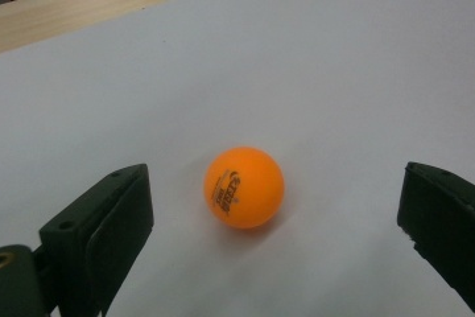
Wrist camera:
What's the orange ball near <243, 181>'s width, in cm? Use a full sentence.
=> The orange ball near <243, 181> is approximately 3.7cm in width.
